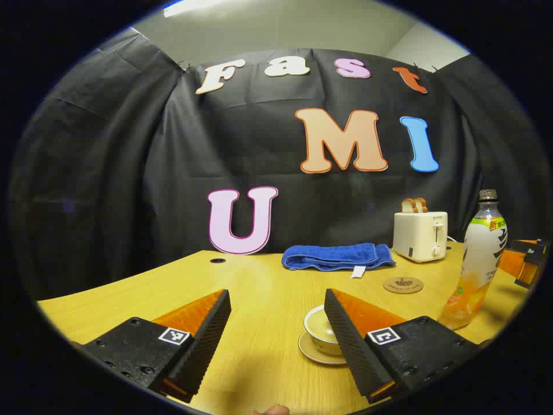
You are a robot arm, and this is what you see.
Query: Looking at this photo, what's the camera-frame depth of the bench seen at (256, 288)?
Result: 35.0 cm
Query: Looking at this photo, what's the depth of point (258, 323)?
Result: 21.2 cm
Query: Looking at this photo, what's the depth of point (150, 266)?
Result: 63.8 cm
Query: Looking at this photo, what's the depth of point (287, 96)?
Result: 69.3 cm
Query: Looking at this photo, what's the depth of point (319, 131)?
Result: 64.3 cm
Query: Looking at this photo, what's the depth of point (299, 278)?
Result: 41.1 cm
